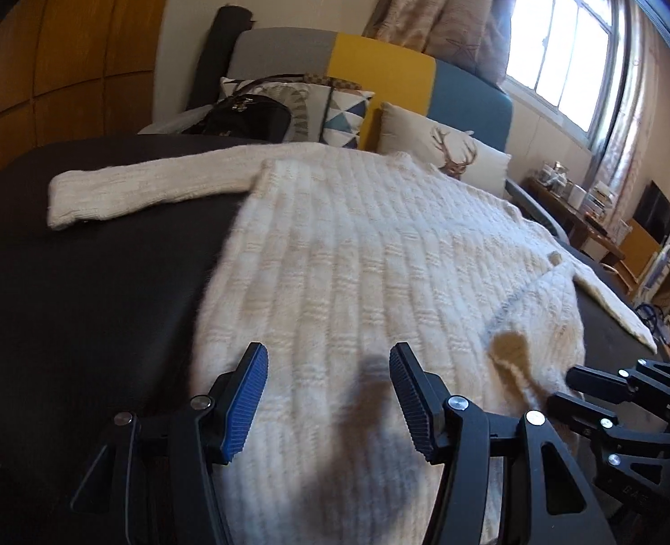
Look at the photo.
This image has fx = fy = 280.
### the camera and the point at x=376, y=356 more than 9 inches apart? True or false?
false

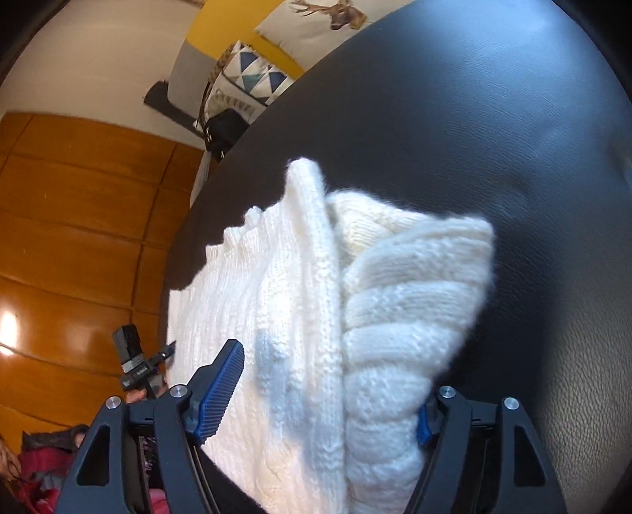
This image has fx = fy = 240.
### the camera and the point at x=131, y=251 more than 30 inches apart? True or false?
true

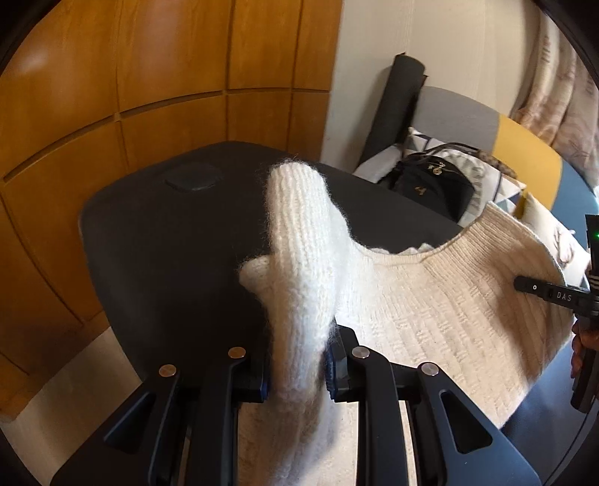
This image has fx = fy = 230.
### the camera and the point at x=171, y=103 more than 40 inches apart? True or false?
false

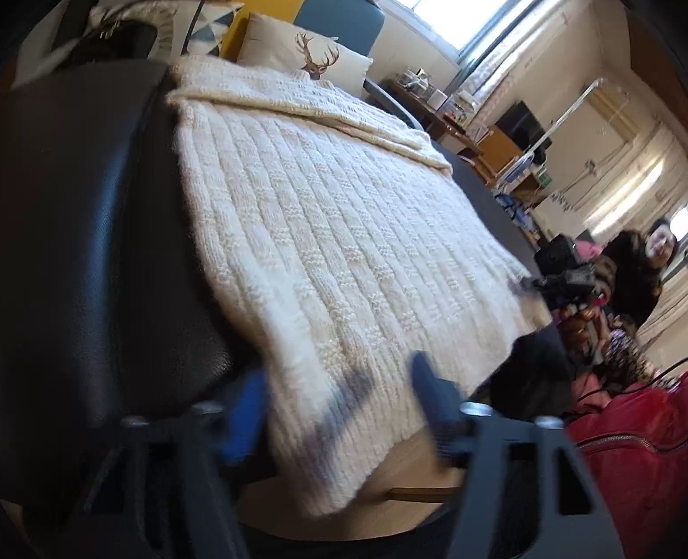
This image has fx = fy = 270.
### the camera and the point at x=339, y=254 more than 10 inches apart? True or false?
false

